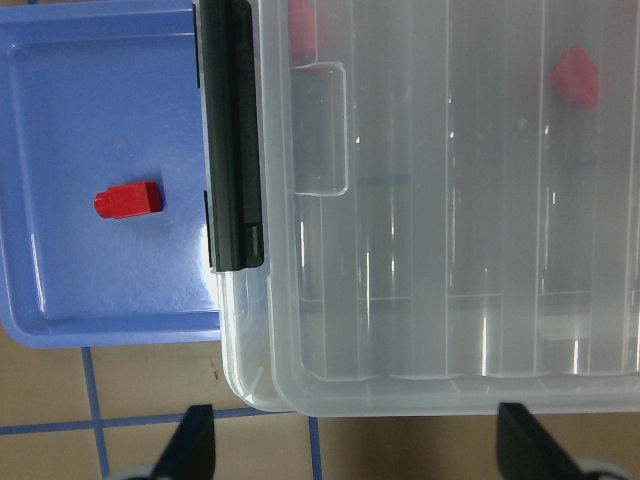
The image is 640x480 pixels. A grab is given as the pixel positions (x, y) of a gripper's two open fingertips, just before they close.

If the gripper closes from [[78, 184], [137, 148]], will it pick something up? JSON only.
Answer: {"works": false, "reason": "misses"}

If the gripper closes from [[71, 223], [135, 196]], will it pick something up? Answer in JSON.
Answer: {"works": false, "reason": "finger_hits_object"}

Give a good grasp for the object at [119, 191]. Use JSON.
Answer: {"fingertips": [[124, 175], [135, 226]]}

